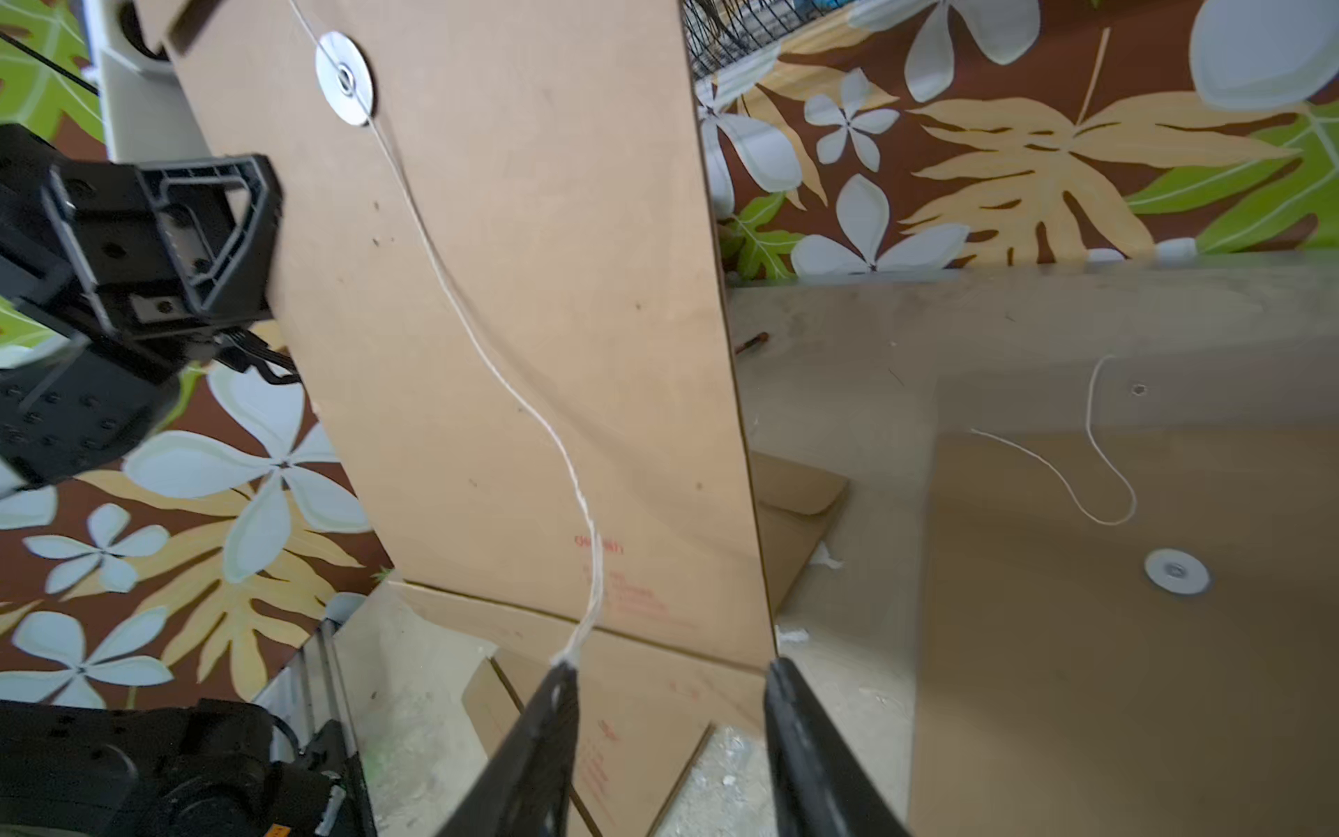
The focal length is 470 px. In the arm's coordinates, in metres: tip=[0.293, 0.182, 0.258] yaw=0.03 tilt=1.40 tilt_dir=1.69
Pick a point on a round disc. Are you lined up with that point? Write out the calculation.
Round disc: pixel (1174, 568)
Where the gripper would land if lowered vertically: below the image
Offset right in the image ≈ 0.188 m
Offset up in the image ≈ 0.114 m
Image right, in the arm's axes = (cos(yaw), sin(yaw)) = (cos(0.03), sin(0.03)) = (1.000, 0.030)
Image up, in the arm's axes = (-sin(yaw), cos(yaw)) = (-0.030, 1.000)
Move = offset right × image right + offset up × image up = 0.188 × (1.000, 0.030) + 0.114 × (-0.030, 1.000) = (0.185, 0.120) m
Target = tip + move = (0.293, 0.182) + (0.185, 0.120) = (0.478, 0.302) m
Distance to move = √(0.185² + 0.120²) = 0.221 m
Lined up (within 0.02 m)? 0.221 ≥ 0.02, so no
